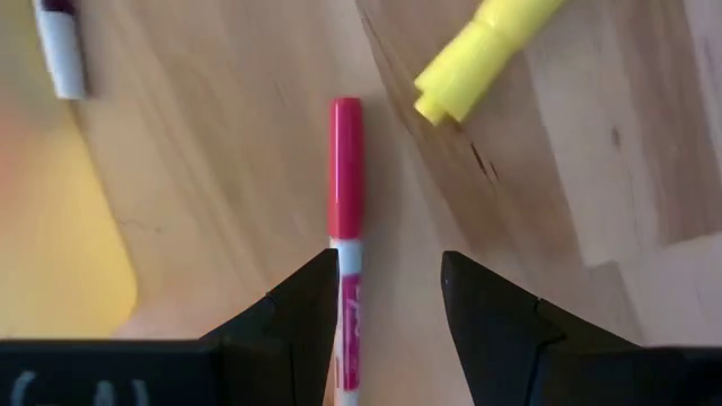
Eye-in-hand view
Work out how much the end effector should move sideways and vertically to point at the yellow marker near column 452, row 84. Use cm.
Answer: Adjust 1.5 centimeters right and 5.3 centimeters up.
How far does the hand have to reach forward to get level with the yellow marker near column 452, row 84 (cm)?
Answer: The yellow marker near column 452, row 84: 1.2 centimeters.
